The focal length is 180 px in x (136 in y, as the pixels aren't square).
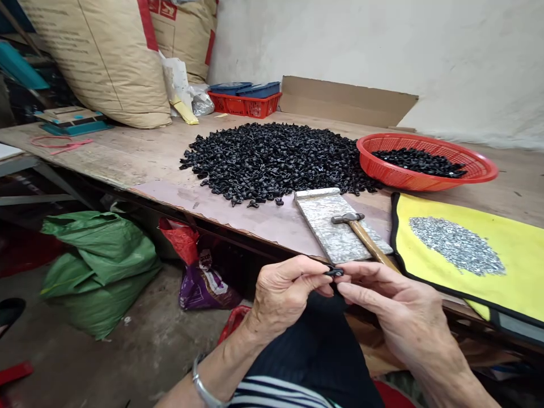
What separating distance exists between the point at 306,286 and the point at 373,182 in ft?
1.38

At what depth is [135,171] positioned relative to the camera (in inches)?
18.72

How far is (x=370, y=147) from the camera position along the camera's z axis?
1.839ft

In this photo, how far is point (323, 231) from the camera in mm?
339

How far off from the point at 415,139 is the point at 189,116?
86.5 centimetres

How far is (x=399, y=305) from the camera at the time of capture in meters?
0.17

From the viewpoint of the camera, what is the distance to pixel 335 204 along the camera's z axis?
0.40 meters

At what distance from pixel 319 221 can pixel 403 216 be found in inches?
7.59

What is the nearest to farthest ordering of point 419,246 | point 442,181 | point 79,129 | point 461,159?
point 419,246
point 442,181
point 461,159
point 79,129

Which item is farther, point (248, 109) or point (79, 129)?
point (248, 109)

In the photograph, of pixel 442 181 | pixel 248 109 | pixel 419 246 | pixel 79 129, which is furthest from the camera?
pixel 248 109

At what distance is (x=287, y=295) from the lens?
7.28 inches

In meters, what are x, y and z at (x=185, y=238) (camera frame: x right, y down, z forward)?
(-0.246, 0.130, 0.495)

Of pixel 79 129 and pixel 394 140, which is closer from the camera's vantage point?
pixel 394 140

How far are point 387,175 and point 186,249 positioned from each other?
59.1cm

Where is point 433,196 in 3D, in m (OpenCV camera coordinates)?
(0.419, -0.025, 0.483)

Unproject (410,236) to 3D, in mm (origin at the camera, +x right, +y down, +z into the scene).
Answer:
(262, 80, 352)

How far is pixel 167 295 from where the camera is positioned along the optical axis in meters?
0.87

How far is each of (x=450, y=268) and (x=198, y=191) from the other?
1.698 feet

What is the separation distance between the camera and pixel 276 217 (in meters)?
0.38

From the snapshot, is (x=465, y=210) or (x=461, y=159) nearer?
(x=465, y=210)

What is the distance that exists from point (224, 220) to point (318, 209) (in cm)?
20.0

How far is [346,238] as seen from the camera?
1.084 ft
